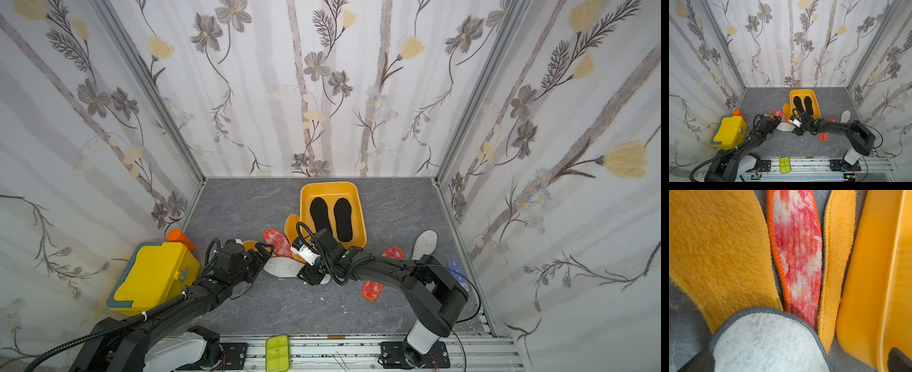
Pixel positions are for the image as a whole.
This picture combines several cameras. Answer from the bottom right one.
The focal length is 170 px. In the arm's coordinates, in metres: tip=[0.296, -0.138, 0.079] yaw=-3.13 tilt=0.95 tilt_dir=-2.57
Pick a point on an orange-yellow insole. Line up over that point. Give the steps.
Orange-yellow insole: pixel (838, 248)
Spot straight below the gripper: (755, 334)
Gap right in the picture ≈ 0.135 m
Gap up in the picture ≈ 0.064 m
Picture right, in the arm's axes = (cos(yaw), sin(yaw)) = (cos(-3.13), sin(-3.13)) = (-1.000, -0.012)
Picture up, in the arm's axes = (-sin(yaw), cos(yaw)) = (0.012, -1.000)
Move = gap right × picture right + gap up × picture up = 0.135 × (-1.000, -0.012) + 0.064 × (0.012, -1.000) = (-0.134, -0.066) m
Target = tip + move = (0.296, -0.138) + (-0.134, -0.066) = (0.162, -0.204) m
Length of the move = √((-0.134)² + (-0.066)²) = 0.149 m
Lined up before the move (within 0.02 m)? 0.149 ≥ 0.02, so no
